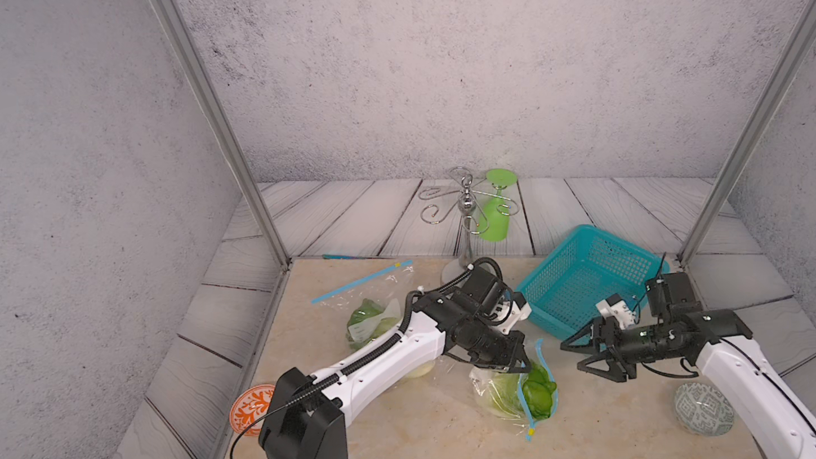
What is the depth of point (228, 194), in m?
1.007
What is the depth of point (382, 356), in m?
0.524
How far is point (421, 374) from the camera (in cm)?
94.7
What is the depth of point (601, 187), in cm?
110.7
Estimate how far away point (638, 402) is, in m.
0.944
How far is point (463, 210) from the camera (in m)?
0.982
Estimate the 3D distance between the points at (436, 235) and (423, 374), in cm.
43.9
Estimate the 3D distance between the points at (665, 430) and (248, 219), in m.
1.125
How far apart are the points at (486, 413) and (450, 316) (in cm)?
40.4
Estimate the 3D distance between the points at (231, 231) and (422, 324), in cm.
68.1
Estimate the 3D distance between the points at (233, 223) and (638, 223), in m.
1.055
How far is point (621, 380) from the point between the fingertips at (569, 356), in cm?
9.6
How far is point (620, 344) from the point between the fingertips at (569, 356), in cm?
10.7
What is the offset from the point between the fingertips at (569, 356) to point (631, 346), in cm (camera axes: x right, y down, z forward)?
7.6, -3.1, -8.9
